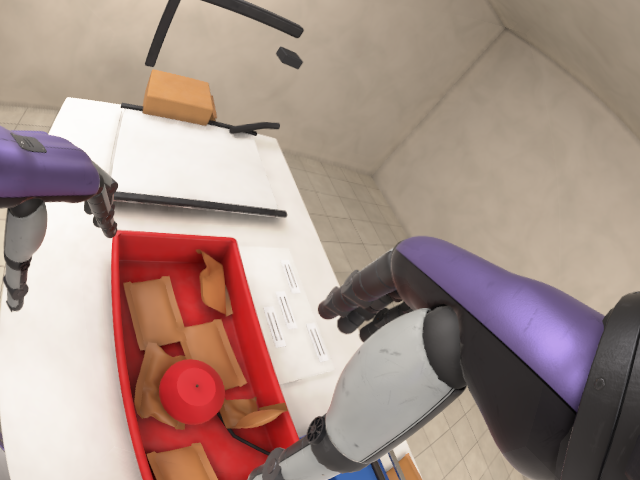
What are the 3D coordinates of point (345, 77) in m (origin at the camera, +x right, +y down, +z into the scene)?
(0.233, -1.485, 2.512)

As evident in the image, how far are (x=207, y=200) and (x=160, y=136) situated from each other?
1.180ft

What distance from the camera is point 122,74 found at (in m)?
1.706

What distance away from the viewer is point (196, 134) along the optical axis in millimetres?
1147

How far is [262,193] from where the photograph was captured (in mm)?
1154

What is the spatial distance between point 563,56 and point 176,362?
10.920ft

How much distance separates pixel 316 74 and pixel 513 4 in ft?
6.348

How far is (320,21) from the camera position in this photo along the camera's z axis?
1.968m

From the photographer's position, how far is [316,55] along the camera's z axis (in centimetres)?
223.0

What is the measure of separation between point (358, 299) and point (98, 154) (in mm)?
1048

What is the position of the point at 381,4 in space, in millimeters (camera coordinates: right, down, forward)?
(506, -1939, 1954)

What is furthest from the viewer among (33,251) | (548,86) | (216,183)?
(548,86)

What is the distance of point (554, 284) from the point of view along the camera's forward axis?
2124mm

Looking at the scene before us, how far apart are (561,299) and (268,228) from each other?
1.069m

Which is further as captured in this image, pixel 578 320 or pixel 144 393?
pixel 144 393

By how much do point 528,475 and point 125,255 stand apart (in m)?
0.842

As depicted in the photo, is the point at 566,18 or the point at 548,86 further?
the point at 548,86

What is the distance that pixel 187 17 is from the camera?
158.4 cm

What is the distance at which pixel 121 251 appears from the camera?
66.0 cm

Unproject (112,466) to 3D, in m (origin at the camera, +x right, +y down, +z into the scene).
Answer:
(-0.426, 0.465, 0.398)

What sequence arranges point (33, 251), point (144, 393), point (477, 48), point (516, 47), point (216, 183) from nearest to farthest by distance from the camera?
1. point (33, 251)
2. point (144, 393)
3. point (216, 183)
4. point (516, 47)
5. point (477, 48)

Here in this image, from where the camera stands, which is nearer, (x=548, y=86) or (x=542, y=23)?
(x=542, y=23)

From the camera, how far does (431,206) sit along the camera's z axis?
10.503 ft
